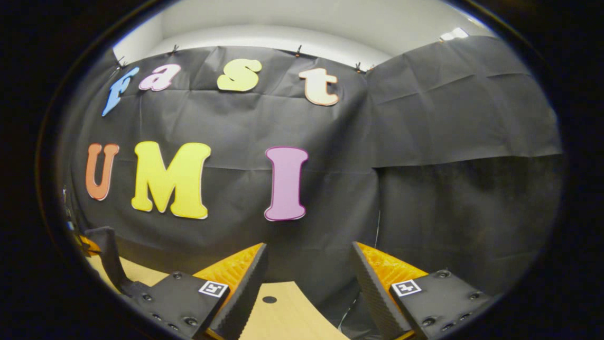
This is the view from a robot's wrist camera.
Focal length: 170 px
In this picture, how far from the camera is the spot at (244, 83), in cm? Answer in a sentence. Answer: It's about 67.8 centimeters away.
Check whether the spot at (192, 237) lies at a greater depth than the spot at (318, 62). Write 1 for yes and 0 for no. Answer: 0
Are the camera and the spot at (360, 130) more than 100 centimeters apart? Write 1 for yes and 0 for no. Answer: 0
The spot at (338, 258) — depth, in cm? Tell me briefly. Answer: Looks like 71.4 centimeters.
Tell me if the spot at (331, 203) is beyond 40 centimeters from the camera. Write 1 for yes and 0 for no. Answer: 1
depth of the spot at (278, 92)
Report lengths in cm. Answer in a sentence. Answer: It's about 74.3 centimeters away.
